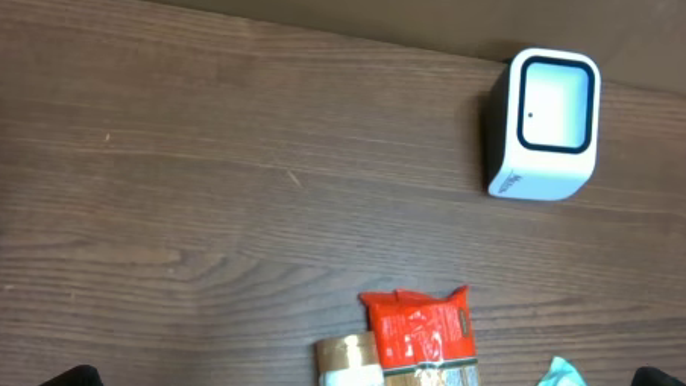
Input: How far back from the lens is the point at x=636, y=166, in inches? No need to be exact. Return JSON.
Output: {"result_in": 21}
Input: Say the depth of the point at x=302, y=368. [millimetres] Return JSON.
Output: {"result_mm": 408}
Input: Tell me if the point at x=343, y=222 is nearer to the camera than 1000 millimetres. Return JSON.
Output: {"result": true}
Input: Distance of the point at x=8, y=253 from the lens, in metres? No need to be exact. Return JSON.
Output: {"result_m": 0.41}
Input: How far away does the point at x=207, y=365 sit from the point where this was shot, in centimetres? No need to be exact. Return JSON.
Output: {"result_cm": 40}
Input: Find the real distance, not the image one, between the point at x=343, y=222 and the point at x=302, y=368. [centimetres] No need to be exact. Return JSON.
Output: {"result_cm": 14}
